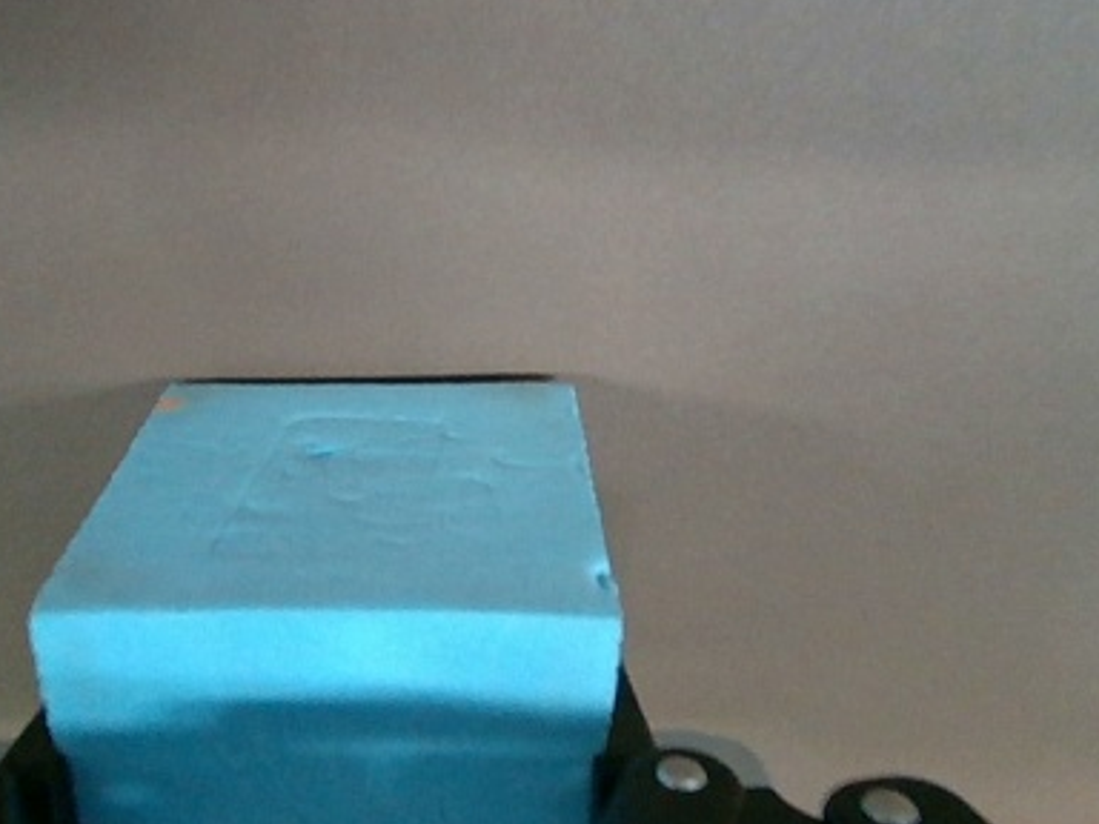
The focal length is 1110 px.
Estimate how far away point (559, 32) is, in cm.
15.0
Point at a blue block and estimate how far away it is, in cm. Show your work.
Pixel: (327, 628)
Edge pixels: (35, 662), (619, 662)
Size in pixels = 619 − 35 = 584 px
Actual size ≈ 5.8 cm
Distance from the camera = focal length × actual size / size in pixels = 1110 × 5.8 / 584 = 11.0 cm
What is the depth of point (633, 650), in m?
0.190
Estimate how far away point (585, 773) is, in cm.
11.4
